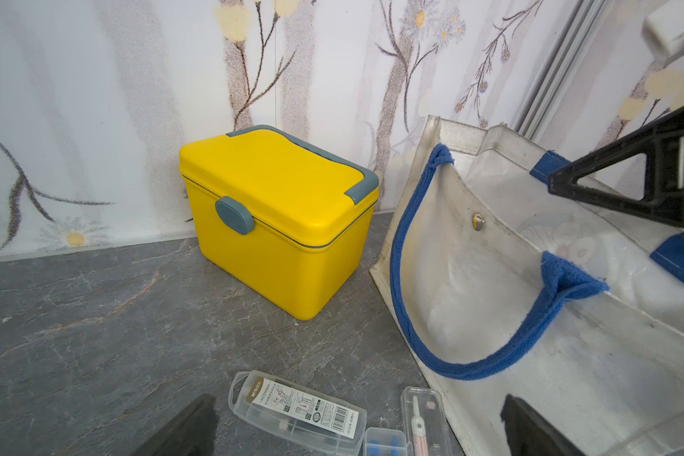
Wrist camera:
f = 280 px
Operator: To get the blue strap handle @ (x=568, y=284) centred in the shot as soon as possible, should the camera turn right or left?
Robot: Right.
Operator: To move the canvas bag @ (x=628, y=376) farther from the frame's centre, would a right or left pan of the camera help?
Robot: Left.
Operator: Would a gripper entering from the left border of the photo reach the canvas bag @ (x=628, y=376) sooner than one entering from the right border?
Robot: No.
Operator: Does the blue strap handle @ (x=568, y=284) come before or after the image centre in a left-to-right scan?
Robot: After.
